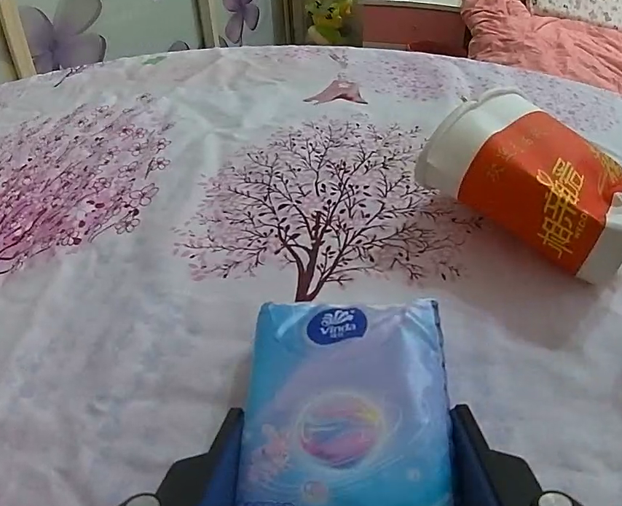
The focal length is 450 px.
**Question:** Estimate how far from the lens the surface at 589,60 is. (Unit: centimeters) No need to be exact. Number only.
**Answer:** 110

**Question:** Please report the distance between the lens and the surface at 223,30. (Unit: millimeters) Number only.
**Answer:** 1483

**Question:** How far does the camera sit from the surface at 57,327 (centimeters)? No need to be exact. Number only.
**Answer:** 16

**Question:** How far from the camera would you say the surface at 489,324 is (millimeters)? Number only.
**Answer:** 144

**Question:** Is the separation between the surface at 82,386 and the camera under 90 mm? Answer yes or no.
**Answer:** no

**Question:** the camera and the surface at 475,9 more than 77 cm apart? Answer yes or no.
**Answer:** yes

